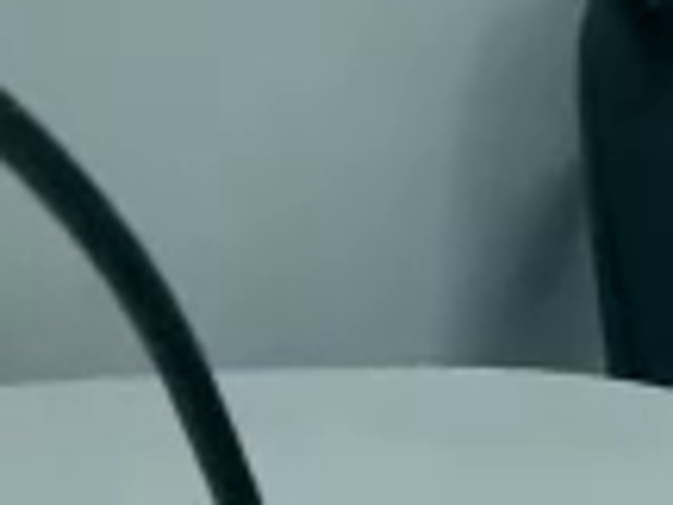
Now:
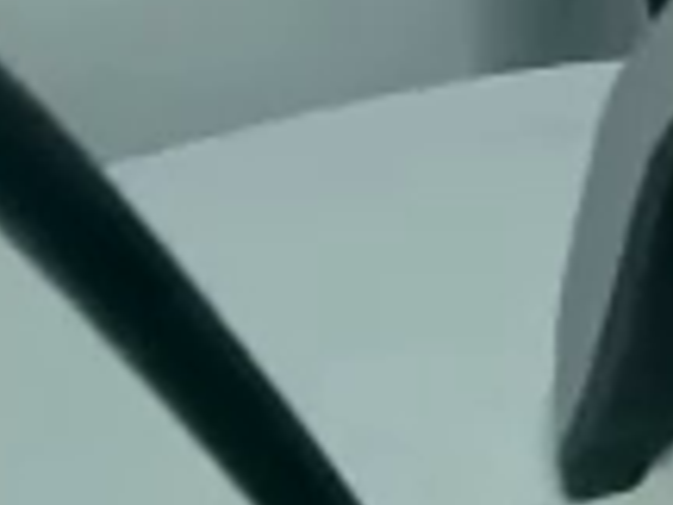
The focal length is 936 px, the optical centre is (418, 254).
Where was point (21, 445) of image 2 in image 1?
out of view
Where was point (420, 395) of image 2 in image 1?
out of view
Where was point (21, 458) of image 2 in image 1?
out of view
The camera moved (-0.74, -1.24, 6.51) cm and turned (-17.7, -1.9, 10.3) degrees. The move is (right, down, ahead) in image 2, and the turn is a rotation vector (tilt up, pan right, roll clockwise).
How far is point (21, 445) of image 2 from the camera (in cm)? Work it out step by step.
In image 1: out of view, so can't triangulate
Estimated depth ≈ 24.6 cm
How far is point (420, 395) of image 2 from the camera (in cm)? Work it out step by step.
In image 1: out of view, so can't triangulate
Estimated depth ≈ 26.8 cm
